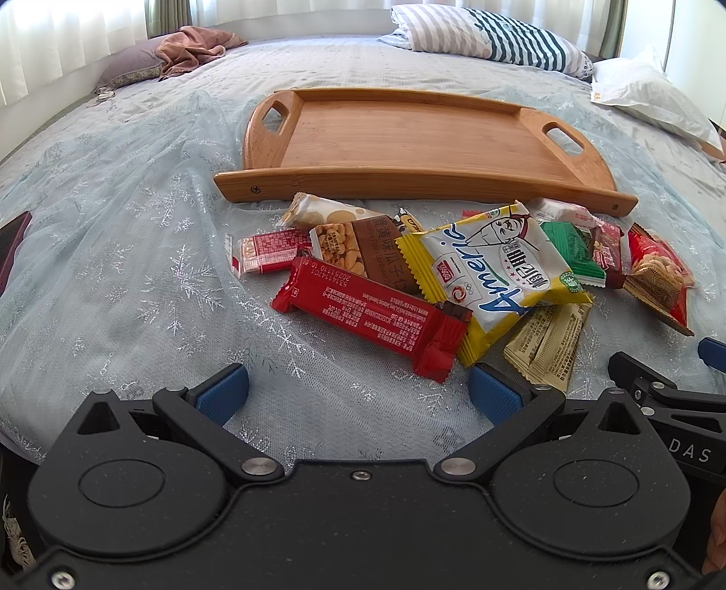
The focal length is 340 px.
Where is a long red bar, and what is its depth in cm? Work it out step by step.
Pixel: (372, 313)
Endpoints: (288, 279), (458, 348)
Apparent size = √((458 - 288)² + (348 - 279)²) = 183 px
Real size ≈ 8.8 cm
Distance from the camera = focal length × real size / apparent size = 340 × 8.8 / 183 = 16.3 cm
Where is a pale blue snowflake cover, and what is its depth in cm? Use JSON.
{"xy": [136, 272], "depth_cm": 18.6}
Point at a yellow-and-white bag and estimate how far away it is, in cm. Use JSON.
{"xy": [495, 268], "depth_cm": 16.1}
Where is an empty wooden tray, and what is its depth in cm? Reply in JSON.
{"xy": [409, 132], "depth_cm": 32.9}
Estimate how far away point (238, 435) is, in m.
0.124
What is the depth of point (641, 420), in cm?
6.3
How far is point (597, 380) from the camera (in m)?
0.144
